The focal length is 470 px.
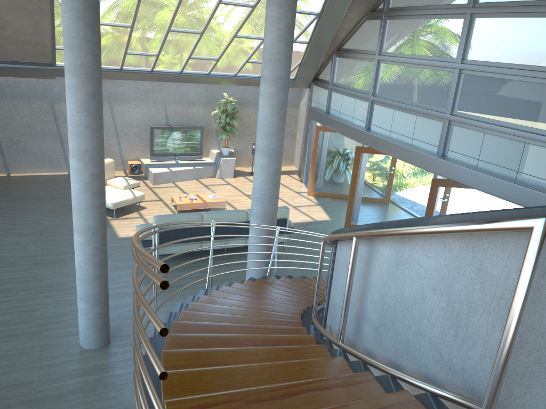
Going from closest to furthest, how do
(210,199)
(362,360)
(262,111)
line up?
(362,360)
(262,111)
(210,199)

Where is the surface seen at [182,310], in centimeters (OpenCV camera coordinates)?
(-72, 85, 376)

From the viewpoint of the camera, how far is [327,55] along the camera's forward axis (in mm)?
12747

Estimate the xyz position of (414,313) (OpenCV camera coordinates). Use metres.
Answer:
(0.68, 0.52, 2.27)

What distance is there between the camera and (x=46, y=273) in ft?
26.0

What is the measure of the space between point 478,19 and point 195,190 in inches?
312

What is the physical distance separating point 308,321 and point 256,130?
1187 centimetres

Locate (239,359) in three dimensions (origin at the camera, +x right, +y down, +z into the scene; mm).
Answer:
(-188, 872, 2663)

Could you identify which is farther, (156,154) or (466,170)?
(156,154)

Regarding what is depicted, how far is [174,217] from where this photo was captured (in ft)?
27.4

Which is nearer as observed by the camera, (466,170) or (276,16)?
(276,16)

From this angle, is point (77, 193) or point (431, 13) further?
point (431, 13)

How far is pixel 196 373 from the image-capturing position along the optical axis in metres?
2.33

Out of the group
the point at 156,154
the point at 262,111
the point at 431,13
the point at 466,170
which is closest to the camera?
the point at 262,111

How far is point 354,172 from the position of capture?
1056cm

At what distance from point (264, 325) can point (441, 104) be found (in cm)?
668

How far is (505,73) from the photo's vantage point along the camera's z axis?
24.1ft

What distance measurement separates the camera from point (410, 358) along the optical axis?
2314 millimetres

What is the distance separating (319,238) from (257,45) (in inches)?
196

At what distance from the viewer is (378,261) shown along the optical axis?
8.64 ft

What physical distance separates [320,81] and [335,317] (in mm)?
11278

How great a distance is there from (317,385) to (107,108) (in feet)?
41.5

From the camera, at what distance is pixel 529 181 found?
7196mm
